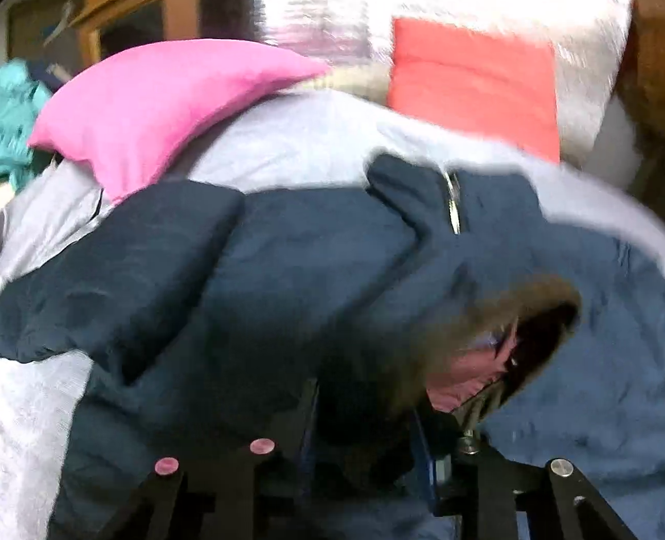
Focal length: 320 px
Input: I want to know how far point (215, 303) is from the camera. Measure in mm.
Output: Depth: 192 mm.
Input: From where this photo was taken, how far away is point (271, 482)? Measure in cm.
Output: It's 6.1 cm away.
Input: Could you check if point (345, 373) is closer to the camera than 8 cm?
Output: no
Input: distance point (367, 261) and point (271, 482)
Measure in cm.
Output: My estimate is 17.3 cm.
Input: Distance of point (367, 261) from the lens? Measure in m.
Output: 0.220 m.
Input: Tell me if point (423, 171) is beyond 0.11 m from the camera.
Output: yes
